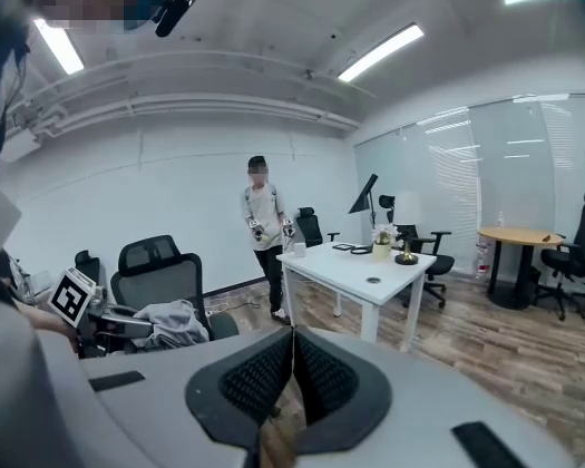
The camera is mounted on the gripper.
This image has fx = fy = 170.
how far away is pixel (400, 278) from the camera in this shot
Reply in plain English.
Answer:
Looks like 2.1 feet.
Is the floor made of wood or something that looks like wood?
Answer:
Yes, it looks like wood.
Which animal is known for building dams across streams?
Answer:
Beavers are known for building dams across streams.
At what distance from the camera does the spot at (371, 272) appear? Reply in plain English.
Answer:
Approximately 2.4 feet.
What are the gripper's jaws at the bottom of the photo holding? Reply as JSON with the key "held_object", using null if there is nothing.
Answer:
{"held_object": null}
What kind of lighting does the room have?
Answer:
Bright ceiling strip lights
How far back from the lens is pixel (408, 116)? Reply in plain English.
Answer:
Roughly 7.3 feet from the viewpoint.
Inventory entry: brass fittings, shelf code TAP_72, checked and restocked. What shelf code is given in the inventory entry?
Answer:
TAP_72
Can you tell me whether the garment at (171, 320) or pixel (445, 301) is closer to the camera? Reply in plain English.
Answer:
The garment at (171, 320) is nearer the lens.
